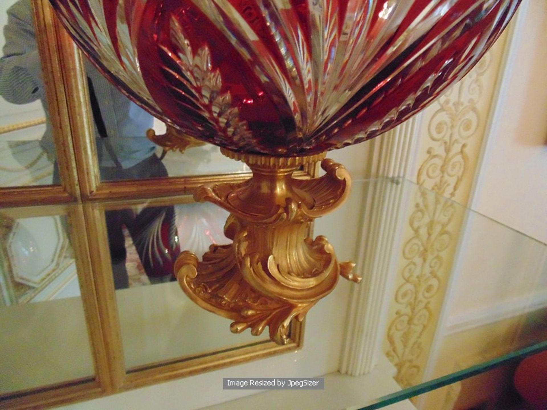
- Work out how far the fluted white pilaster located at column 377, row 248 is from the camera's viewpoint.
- 83.4 cm
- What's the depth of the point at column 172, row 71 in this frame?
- 44.1 cm
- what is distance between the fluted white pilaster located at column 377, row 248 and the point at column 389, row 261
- 2.9 cm
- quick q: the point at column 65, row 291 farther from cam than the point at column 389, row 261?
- No
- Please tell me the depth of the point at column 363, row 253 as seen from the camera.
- 81.1 cm
